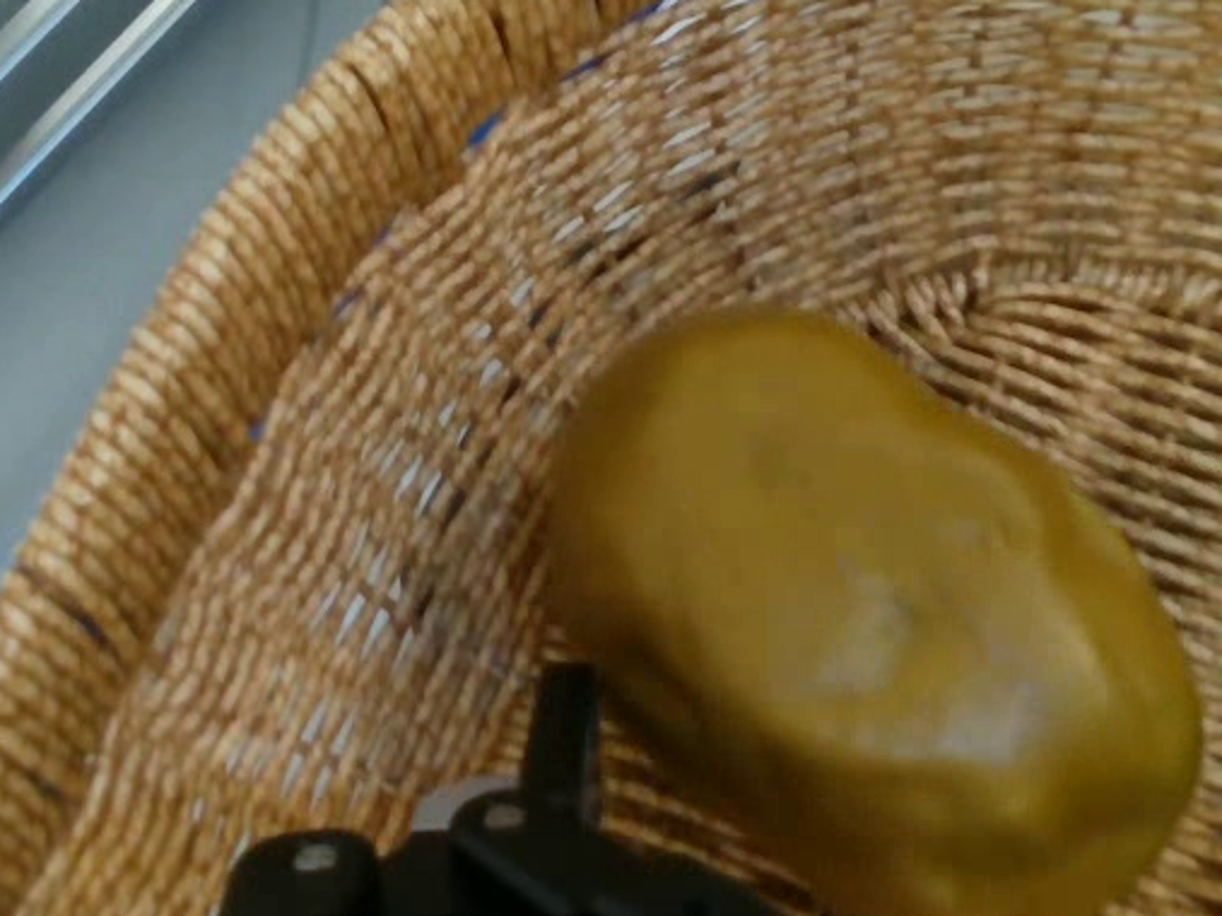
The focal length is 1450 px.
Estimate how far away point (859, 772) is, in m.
0.167
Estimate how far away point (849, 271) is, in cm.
24.1
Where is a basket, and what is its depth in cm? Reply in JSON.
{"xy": [309, 476], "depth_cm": 19.5}
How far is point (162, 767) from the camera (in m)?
0.182
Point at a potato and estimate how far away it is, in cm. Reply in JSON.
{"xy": [876, 606], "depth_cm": 17.2}
